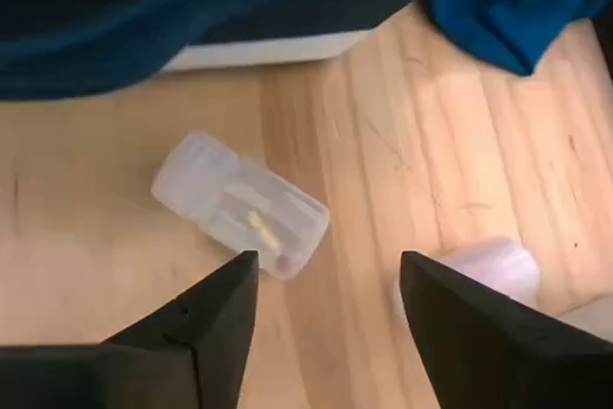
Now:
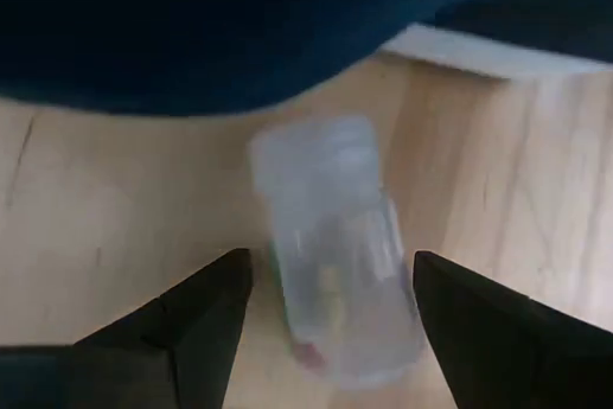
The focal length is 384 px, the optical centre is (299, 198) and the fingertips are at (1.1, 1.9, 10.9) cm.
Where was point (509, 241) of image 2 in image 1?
[367, 158]
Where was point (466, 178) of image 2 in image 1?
[323, 128]
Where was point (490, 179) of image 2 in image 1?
[339, 124]
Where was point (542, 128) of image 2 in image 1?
[361, 81]
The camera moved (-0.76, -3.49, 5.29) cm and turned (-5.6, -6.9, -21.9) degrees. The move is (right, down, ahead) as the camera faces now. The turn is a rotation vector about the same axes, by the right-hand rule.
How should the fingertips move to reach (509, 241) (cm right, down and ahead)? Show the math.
Match in image 1: (367, 158)
Lens distortion: small
Without the rotation = (367, 158) rotated by (5.6, 6.9, 21.9) degrees = (434, 157)
Parallax in y = 157 − 241 = -84 px
Pixels from centre = 157 − 198 = -41 px
Depth = (focal length × move down − pixels from centre × move ahead) / parallax = (384 × (-3.49) − (-41) × 5.29) / (-84) = (-1340.16 − (-216.89)) / (-84) = -1123.27 / (-84) = 13.4 cm
Right of the camera = (x − centre x) × depth / focal length = (509 − 299) × 13.4 / 384 = 7.3 cm
Down from the camera = (y − centre y) × depth / focal length = (241 − 198) × 13.4 / 384 = 1.5 cm
Offset = (right, down, depth) − fingertips = (7.3, 1.5, 13.4) − (1.1, 1.9, 10.9) = (6.2, -0.4, 2.5) cm
If I closed now, would that point be between the fingertips? no
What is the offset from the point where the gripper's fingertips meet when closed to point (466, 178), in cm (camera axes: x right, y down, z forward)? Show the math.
Match in image 1: (323, 128)
Lens distortion: small
Without the rotation = (323, 128) rotated by (5.6, 6.9, 21.9) degrees = (403, 111)
Parallax in y = 111 − 178 = -67 px
Pixels from centre = 111 − 198 = -87 px
Depth = (focal length × move down − pixels from centre × move ahead) / parallax = (384 × (-3.49) − (-87) × 5.29) / (-67) = (-1340.16 − (-460.23)) / (-67) = -879.93 / (-67) = 13.1 cm
Right of the camera = (x − centre x) × depth / focal length = (466 − 299) × 13.1 / 384 = 5.7 cm
Down from the camera = (y − centre y) × depth / focal length = (178 − 198) × 13.1 / 384 = -0.7 cm
Offset = (right, down, depth) − fingertips = (5.7, -0.7, 13.1) − (1.1, 1.9, 10.9) = (4.6, -2.6, 2.2) cm
If I closed now, would that point be between the fingertips? no
